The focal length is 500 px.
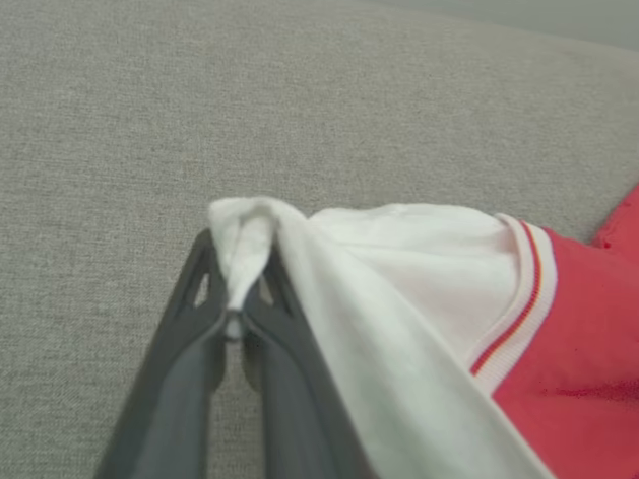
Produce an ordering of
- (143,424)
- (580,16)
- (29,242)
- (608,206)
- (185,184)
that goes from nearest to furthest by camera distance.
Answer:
(143,424) < (29,242) < (185,184) < (608,206) < (580,16)

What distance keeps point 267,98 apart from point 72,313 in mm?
159

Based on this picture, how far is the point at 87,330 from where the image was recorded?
16.4 cm

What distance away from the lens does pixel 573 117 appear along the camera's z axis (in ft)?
1.19

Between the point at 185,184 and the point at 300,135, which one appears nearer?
the point at 185,184

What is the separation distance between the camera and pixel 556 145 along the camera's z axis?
328mm

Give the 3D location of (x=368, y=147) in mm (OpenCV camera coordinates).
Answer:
(25, -49, 269)

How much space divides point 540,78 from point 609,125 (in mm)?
56

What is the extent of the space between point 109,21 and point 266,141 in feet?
0.43

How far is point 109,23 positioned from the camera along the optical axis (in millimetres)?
272

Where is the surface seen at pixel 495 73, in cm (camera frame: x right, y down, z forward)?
(12.2, -11.8, 37.3)

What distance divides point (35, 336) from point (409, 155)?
7.97 inches

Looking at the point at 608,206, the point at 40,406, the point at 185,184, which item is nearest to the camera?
the point at 40,406

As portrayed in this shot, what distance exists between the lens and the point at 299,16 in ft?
1.15

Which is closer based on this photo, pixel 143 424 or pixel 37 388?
pixel 143 424

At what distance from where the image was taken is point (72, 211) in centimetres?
18.7

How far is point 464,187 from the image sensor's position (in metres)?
0.27

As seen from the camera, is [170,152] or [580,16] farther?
[580,16]

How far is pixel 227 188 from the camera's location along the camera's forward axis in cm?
22.1

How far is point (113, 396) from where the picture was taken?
0.511ft

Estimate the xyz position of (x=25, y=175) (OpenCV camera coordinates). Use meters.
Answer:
(-0.123, -0.027, 0.189)

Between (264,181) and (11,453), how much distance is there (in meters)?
0.15

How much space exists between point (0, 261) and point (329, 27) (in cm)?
27.4
